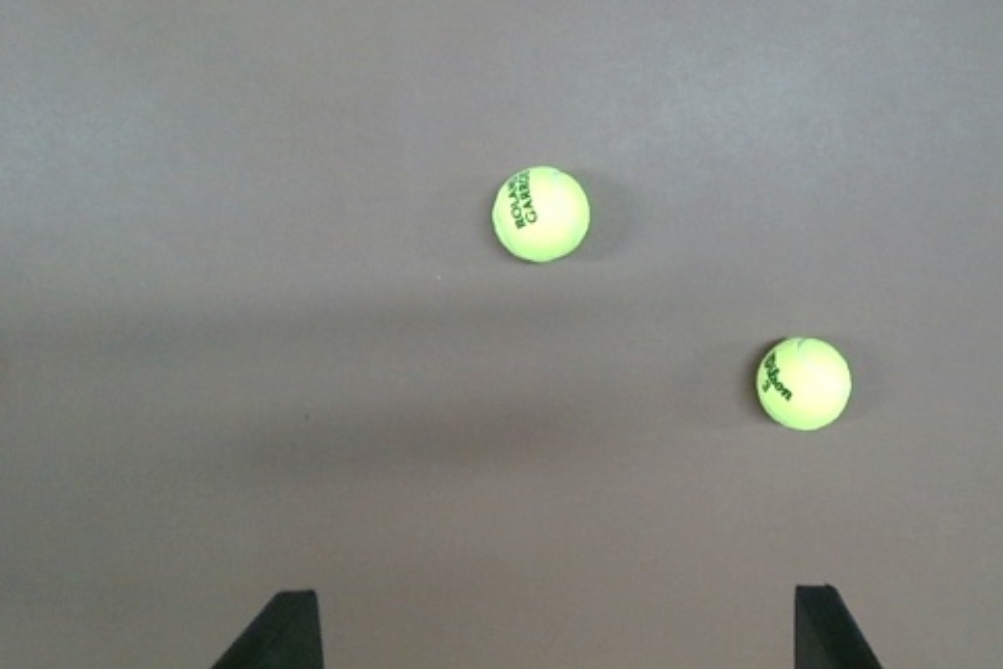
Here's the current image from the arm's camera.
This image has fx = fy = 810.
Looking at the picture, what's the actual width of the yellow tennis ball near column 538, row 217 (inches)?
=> 2.6 in
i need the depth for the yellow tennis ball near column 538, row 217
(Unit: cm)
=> 54.9 cm
